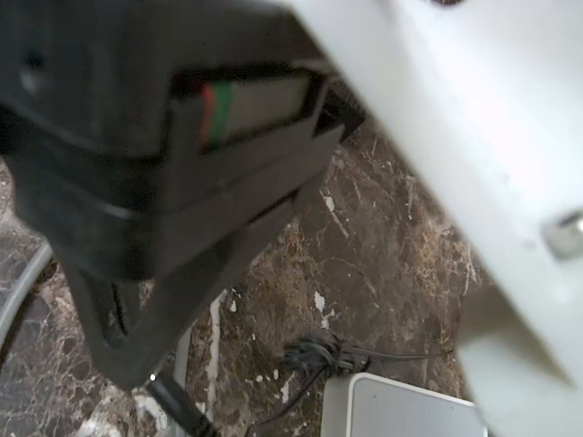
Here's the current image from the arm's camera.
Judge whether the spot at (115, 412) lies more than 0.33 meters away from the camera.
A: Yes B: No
B: No
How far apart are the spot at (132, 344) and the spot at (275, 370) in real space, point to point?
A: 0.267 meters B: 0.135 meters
B: 0.135 meters
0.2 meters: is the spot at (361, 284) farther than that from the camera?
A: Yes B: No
A: Yes
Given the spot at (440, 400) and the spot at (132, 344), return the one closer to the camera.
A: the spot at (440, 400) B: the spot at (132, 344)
B: the spot at (132, 344)
